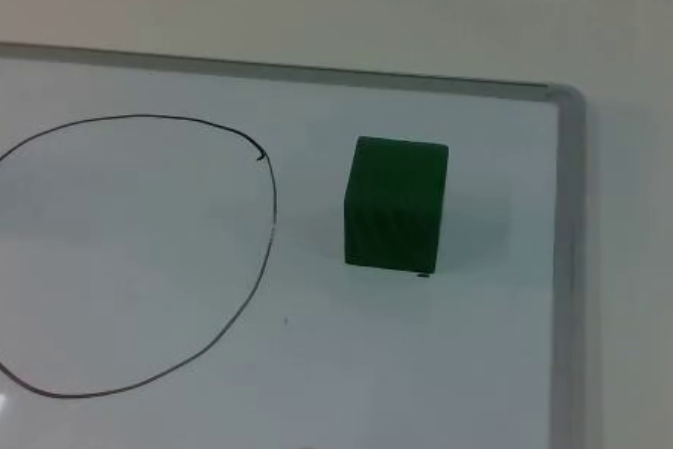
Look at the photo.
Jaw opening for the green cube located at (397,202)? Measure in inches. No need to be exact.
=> 2 inches
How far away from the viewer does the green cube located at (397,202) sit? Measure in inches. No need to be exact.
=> 18 inches
